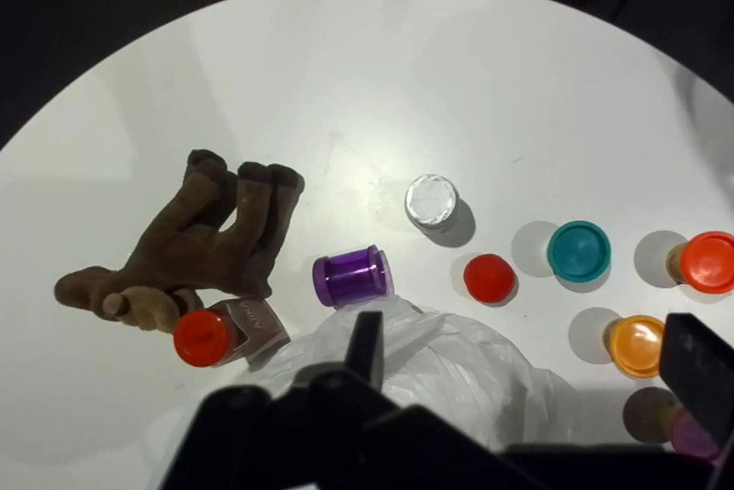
> Can the hand, opened 40 mm, get around the teal-lidded cup at (580, 243)? Write 1 for yes and 0 for no.
0
> How far away does the red-orange lid at (715, 260) sit from the point where this was shot? Reply in plain English.
The distance from the camera to the red-orange lid at (715, 260) comes out to 429 mm.
